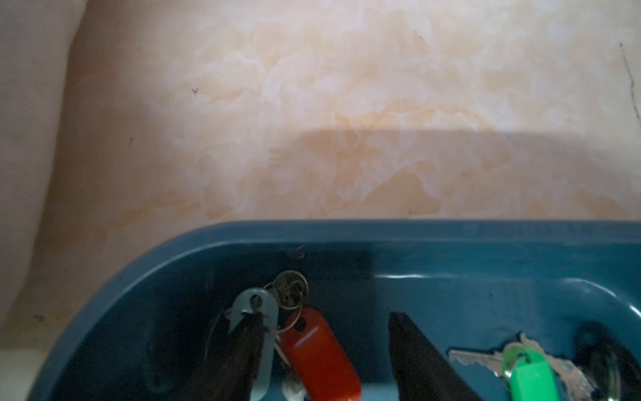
* **sideways and up-down gripper shift to the red-tagged key @ (x=318, y=354):** left: 0.3 centimetres; down: 1.8 centimetres
* **Euclidean distance to the pale-tagged key @ (x=258, y=305) from fingertips:** 3.5 centimetres
* **distance from camera to the red-tagged key @ (x=318, y=354):** 10.3 centimetres
